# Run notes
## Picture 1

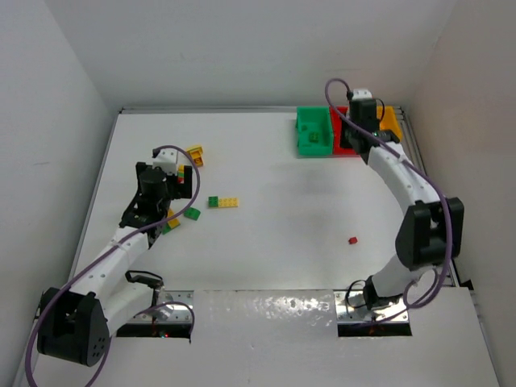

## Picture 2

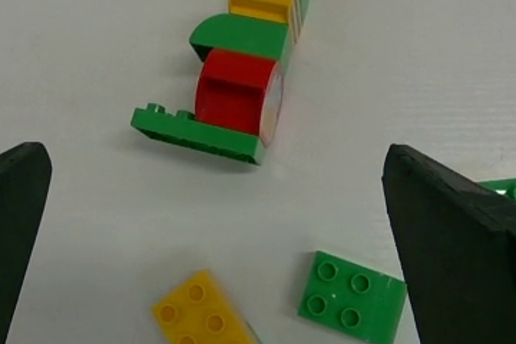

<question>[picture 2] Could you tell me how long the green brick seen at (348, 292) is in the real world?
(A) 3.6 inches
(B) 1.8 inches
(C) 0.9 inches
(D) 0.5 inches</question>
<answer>B</answer>
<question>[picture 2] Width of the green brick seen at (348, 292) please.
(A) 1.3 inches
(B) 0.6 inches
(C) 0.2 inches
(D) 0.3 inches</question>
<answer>A</answer>
